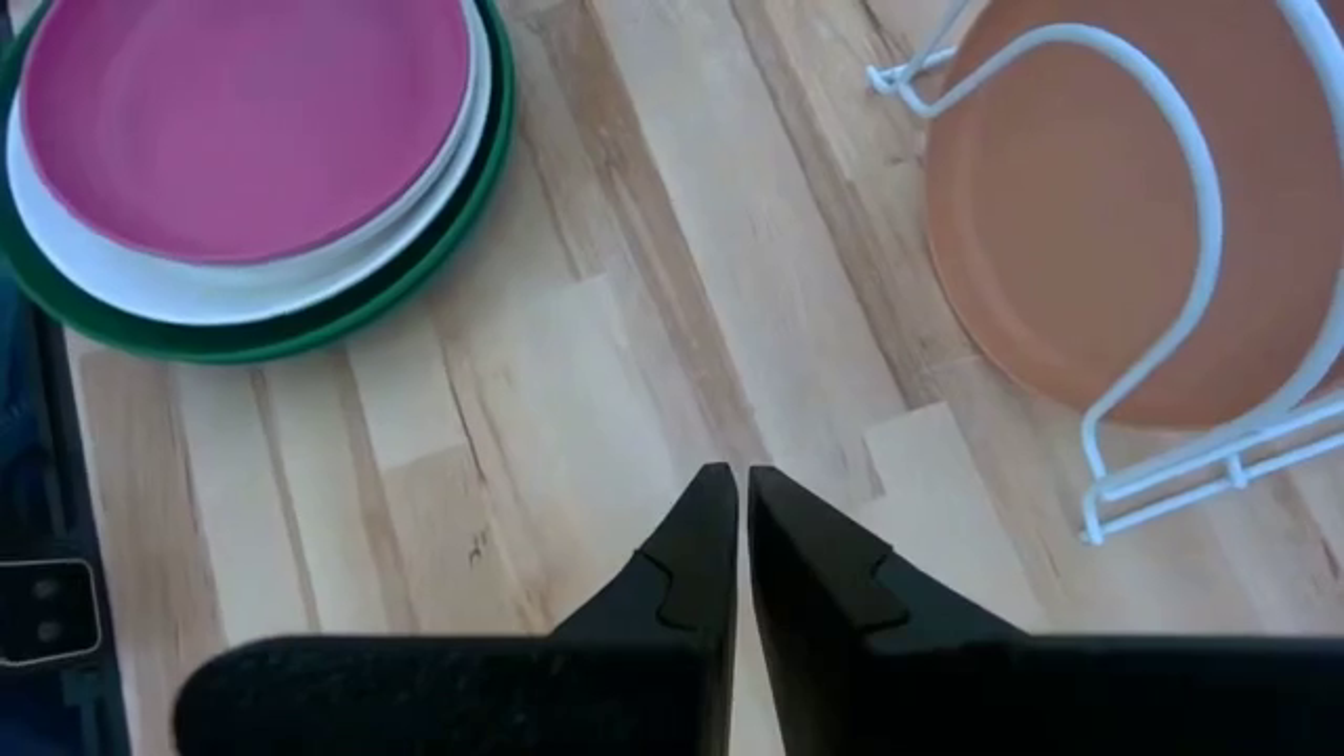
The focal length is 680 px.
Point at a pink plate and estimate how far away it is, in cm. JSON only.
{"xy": [240, 118], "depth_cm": 31.9}
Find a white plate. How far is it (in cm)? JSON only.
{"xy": [171, 292], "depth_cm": 29.2}
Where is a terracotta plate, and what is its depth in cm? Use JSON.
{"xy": [1061, 200], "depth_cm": 28.5}
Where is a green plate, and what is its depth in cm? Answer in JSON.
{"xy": [225, 345], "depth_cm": 29.2}
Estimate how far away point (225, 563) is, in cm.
32.4
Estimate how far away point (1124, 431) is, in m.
0.318
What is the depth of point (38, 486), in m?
0.335
